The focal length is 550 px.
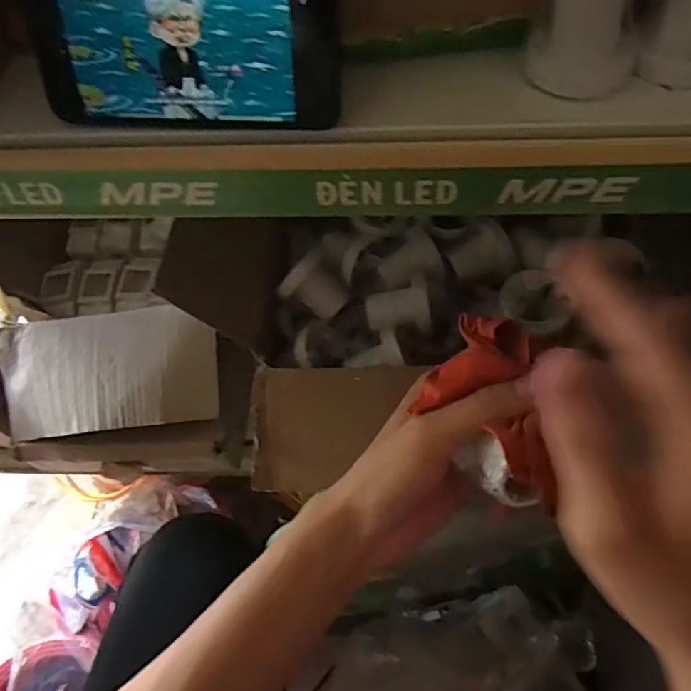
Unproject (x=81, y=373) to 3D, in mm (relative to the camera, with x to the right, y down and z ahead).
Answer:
(-277, 30, 591)

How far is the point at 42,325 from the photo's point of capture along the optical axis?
1.996ft

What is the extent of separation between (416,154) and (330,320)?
0.705ft

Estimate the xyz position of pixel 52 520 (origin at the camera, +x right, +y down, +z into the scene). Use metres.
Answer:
(-0.584, 0.350, 1.113)

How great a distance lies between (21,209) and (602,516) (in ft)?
1.200

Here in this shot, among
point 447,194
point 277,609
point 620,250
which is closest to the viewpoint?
point 277,609

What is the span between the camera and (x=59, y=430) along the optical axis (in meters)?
0.594

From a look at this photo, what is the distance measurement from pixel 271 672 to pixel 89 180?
298 mm

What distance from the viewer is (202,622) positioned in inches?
11.58

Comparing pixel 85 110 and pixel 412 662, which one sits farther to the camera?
pixel 412 662

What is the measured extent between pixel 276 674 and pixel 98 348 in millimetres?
407

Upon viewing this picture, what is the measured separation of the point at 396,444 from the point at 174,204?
19.8cm

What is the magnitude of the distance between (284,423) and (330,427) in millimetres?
36

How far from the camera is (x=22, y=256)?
0.671 m

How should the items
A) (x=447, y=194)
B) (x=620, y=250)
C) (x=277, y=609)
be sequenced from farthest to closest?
(x=620, y=250), (x=447, y=194), (x=277, y=609)

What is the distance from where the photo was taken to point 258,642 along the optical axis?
287 mm

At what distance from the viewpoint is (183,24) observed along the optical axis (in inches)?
11.46

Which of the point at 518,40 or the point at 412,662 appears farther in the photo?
the point at 412,662

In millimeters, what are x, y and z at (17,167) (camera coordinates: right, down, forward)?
(-191, -103, 331)

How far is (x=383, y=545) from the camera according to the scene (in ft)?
1.006

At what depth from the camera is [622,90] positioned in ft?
1.022

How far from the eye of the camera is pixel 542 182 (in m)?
0.309

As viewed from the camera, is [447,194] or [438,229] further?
[438,229]
